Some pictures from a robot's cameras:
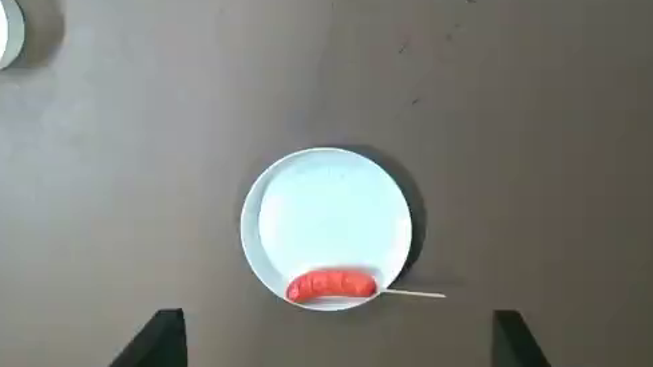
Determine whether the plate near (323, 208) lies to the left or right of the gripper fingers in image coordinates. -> left
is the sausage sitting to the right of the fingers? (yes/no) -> No.
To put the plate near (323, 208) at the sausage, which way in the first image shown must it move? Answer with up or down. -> down
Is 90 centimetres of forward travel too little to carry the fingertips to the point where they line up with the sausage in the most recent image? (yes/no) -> No.
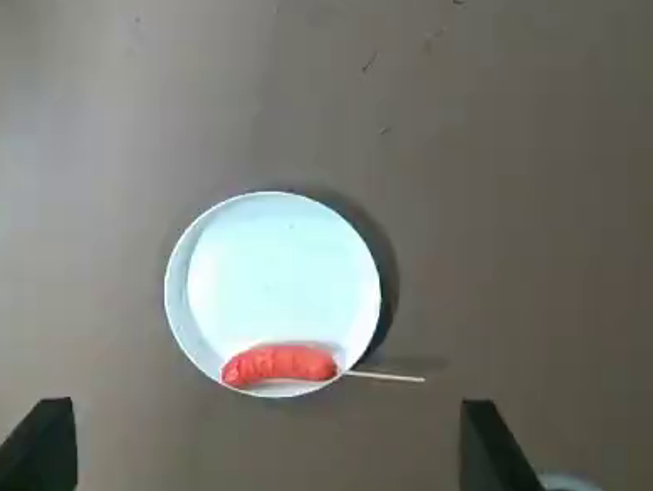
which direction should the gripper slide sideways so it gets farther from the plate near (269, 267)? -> right
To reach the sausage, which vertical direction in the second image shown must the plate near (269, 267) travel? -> down
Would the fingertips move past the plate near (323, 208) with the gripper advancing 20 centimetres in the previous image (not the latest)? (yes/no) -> No.
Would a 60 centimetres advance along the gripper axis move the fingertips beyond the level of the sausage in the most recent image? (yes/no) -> Yes.
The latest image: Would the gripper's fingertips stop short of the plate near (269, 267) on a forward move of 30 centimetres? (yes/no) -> Yes.
